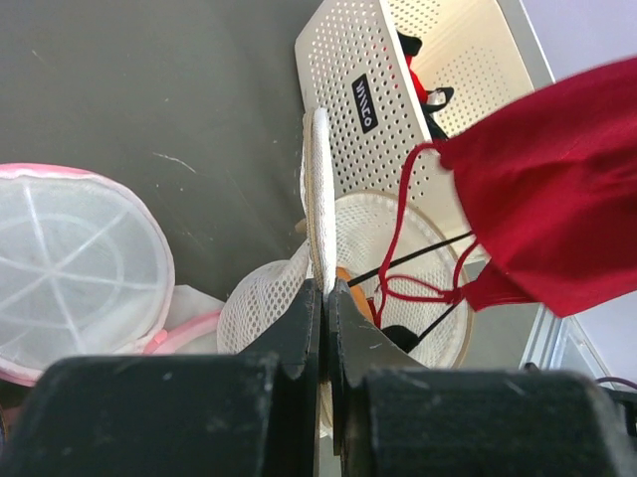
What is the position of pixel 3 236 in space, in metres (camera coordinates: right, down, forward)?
(-0.212, -0.002, 0.254)

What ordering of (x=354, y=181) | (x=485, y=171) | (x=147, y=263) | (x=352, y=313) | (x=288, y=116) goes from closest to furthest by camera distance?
(x=352, y=313) < (x=485, y=171) < (x=147, y=263) < (x=354, y=181) < (x=288, y=116)

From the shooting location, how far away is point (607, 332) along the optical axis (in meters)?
0.737

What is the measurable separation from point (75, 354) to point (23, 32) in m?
0.266

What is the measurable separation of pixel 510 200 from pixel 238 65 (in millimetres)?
372

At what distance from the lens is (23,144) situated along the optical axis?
0.289m

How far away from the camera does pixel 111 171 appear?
1.059 ft

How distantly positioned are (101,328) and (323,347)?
220 mm

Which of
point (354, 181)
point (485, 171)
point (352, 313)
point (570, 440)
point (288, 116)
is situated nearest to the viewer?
point (570, 440)

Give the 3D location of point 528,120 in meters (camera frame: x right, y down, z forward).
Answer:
(0.087, -0.050, 0.163)

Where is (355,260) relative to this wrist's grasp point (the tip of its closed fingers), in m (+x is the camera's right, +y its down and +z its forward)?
(0.025, -0.001, 0.167)

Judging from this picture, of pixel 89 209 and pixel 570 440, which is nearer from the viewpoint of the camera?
pixel 570 440

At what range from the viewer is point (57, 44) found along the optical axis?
0.327 m

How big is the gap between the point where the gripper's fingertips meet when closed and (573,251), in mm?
112

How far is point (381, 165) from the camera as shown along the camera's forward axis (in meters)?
0.377

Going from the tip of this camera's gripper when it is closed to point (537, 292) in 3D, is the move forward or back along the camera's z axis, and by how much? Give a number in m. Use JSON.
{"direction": "forward", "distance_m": 0.035}

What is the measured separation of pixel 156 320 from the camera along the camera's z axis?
0.944ft

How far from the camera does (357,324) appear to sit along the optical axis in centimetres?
9.7

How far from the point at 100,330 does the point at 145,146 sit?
0.559 ft

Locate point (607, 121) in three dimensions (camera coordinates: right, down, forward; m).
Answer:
(0.113, -0.047, 0.152)

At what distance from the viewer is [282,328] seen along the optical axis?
9.5 centimetres

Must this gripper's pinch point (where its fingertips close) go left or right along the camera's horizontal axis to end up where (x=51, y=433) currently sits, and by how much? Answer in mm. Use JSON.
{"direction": "left", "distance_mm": 22}

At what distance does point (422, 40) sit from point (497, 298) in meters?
0.509

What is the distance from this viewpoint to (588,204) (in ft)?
0.533

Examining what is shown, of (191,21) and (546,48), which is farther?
(546,48)

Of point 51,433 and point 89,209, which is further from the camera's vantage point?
point 89,209

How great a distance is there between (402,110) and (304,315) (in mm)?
291
